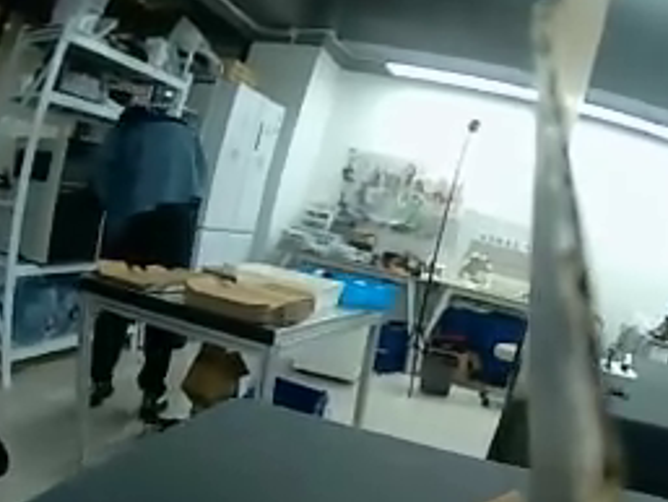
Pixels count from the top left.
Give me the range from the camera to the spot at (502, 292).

434 centimetres

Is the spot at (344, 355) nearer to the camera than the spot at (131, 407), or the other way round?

the spot at (131, 407)

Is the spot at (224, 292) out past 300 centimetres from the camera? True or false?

false

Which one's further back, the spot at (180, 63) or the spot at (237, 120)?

the spot at (237, 120)

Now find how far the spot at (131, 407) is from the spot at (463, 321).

263 centimetres

